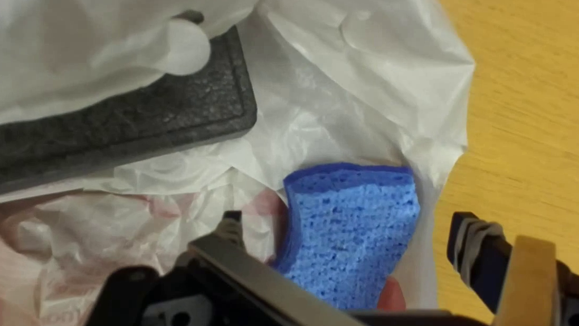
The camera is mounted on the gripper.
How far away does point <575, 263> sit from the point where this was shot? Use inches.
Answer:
~11.3 in.
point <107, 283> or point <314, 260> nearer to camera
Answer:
Point <107, 283>.
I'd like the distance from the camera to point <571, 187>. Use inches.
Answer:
~10.3 in.
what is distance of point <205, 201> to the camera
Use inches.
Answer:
~8.3 in.
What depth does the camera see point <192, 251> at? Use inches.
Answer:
~4.6 in.
